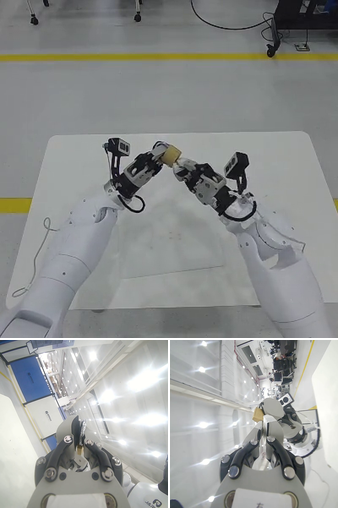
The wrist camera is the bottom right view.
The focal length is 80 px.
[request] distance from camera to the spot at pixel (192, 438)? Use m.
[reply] 2.742 m
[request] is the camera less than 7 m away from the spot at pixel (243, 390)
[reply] yes
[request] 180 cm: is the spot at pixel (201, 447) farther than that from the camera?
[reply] yes
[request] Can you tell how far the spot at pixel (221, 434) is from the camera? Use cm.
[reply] 376.9 cm
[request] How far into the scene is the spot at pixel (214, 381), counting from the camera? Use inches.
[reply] 144.5 in
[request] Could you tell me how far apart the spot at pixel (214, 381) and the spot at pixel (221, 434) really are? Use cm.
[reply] 260.1 cm
